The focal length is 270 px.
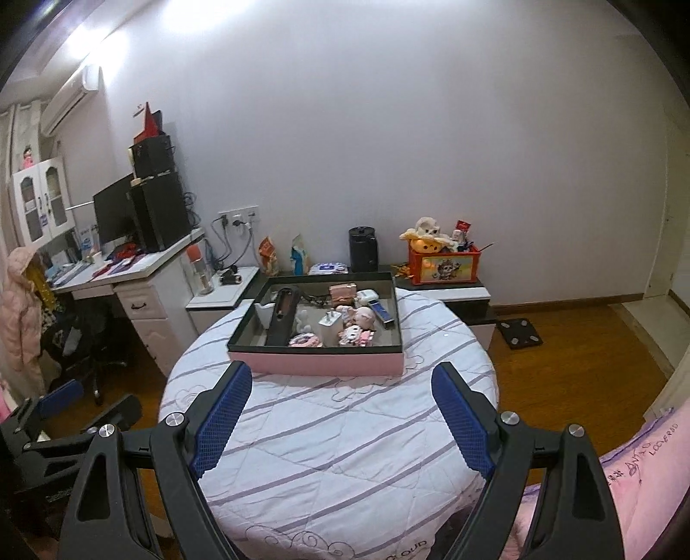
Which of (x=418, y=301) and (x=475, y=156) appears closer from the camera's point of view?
(x=418, y=301)

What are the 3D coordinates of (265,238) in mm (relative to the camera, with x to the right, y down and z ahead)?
(-385, -291, 1315)

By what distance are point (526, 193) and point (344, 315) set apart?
133.3 cm

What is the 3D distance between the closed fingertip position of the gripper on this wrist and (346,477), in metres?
0.21

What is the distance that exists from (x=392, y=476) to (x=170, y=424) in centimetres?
26.8

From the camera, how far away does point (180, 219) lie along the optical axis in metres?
1.17

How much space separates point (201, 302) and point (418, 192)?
3.919 feet

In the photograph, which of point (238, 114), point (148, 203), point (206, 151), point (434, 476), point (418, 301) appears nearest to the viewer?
point (434, 476)

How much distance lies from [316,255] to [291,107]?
31.00 inches

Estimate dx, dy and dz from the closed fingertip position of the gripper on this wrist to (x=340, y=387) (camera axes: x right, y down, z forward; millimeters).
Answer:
(-1, 100, 249)

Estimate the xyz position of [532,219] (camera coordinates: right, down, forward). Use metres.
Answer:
(1.101, -0.431, 1.185)

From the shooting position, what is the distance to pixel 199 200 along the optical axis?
1.27 meters

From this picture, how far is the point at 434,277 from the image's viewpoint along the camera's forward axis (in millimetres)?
1166

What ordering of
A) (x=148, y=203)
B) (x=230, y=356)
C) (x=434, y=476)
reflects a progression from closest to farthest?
(x=434, y=476), (x=230, y=356), (x=148, y=203)

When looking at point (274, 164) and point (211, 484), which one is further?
point (274, 164)

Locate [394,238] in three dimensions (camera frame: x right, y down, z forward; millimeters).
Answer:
(281, -290, 1329)

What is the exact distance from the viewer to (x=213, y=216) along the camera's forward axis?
132.0cm

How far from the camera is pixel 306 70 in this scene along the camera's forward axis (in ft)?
3.00

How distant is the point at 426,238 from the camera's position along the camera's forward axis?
1.05 m

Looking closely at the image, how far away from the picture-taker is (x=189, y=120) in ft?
3.38

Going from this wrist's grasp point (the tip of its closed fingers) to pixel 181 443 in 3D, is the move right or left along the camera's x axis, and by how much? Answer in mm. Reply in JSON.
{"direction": "left", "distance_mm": 51}

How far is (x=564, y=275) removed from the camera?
1330 mm

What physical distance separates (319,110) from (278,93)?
0.742 feet

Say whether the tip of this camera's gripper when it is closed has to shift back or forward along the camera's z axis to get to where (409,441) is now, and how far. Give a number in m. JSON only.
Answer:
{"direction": "forward", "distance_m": 0.154}

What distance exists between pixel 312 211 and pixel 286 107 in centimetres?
55.6

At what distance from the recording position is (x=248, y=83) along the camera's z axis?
3.103ft

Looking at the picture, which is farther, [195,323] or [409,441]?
[195,323]
